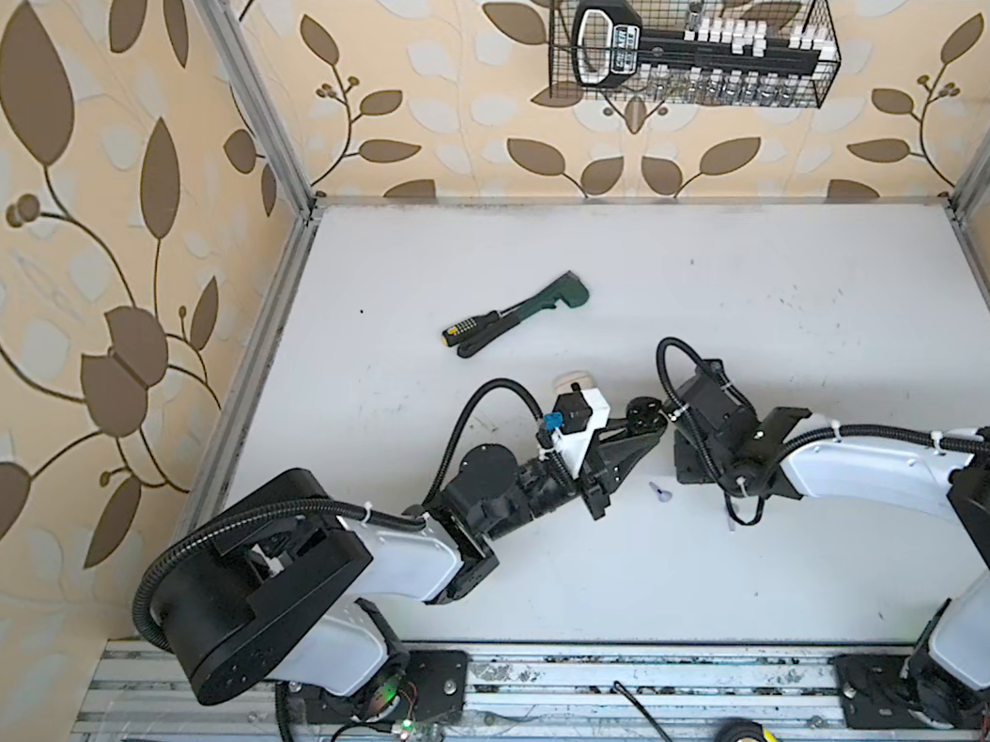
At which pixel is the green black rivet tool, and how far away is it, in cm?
(568, 290), 108.7 cm
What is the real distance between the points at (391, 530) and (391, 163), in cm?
77.8
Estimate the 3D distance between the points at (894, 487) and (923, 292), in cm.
65.8
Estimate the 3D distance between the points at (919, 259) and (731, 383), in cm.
52.1
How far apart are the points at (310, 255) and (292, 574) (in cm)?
79.6
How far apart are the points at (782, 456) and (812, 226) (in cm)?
69.1
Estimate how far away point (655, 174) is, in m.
1.219
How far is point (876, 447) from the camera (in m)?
0.565
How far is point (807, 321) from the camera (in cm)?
106.4
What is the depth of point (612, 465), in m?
0.706
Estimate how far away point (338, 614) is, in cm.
59.4
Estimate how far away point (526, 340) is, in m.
1.068
